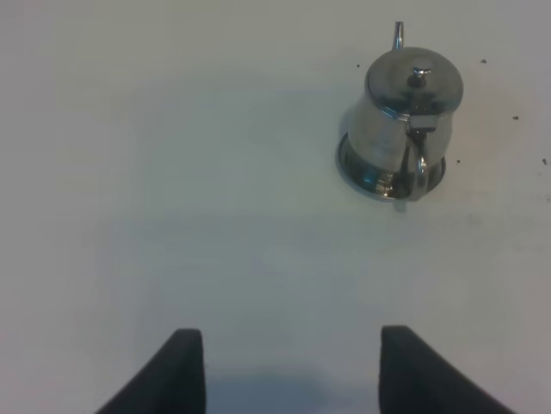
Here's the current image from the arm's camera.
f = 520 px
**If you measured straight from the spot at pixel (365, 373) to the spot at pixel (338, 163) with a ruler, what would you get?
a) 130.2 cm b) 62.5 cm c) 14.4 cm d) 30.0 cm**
c

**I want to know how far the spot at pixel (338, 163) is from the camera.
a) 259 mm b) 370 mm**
b

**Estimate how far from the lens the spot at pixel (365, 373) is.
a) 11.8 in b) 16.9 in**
a

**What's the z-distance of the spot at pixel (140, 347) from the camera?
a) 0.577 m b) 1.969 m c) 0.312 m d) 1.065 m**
c

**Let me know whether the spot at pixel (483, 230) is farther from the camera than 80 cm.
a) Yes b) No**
b

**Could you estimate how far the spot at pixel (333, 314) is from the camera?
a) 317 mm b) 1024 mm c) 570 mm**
a

